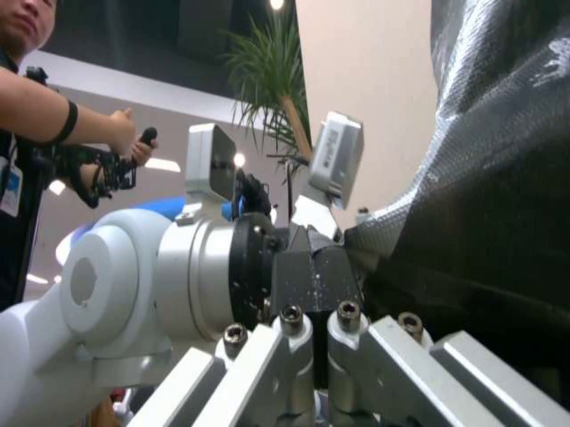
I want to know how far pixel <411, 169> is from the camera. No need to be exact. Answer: Approximately 53 centimeters.
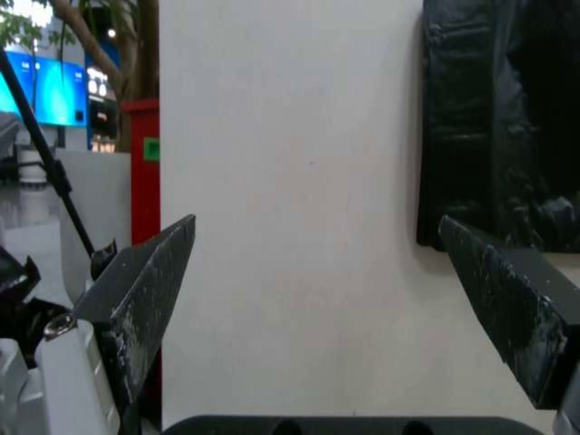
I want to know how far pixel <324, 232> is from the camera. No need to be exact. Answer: Approximately 48 centimeters.
